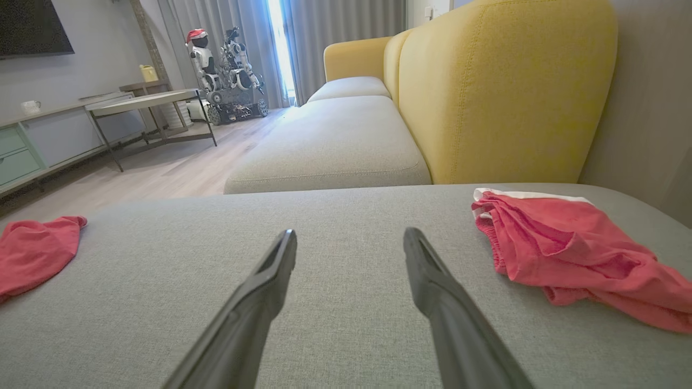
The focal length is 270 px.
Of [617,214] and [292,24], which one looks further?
[292,24]

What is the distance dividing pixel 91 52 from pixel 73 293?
10.820 ft

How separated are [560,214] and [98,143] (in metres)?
3.03

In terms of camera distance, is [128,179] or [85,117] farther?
[85,117]

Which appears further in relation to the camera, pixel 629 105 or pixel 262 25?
pixel 262 25

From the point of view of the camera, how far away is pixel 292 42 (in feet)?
11.12

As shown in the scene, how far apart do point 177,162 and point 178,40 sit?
2380 millimetres

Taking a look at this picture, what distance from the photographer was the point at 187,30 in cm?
327.9

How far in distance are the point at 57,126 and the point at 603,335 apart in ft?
9.61

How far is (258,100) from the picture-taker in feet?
11.00

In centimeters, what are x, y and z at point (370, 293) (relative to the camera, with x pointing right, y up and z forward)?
(2.5, -7.8, 26.9)

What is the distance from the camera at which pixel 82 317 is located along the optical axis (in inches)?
11.22

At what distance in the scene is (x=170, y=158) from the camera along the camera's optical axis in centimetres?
215.2

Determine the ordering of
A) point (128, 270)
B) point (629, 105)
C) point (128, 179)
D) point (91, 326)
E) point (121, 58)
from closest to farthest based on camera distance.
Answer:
point (91, 326), point (128, 270), point (629, 105), point (128, 179), point (121, 58)

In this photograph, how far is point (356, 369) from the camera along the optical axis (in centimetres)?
21.2

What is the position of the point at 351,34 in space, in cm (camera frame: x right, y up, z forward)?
(7.2, 229.9, 332.1)

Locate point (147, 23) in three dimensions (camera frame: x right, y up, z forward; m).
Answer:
(-2.197, 2.137, 2.814)

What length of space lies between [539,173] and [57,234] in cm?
91.3

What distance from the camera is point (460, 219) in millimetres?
365

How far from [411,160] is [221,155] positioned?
1.85 meters

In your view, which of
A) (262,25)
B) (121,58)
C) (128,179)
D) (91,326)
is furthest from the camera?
(262,25)

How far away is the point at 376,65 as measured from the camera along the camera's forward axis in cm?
261.8

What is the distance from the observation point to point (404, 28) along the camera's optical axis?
3.21m
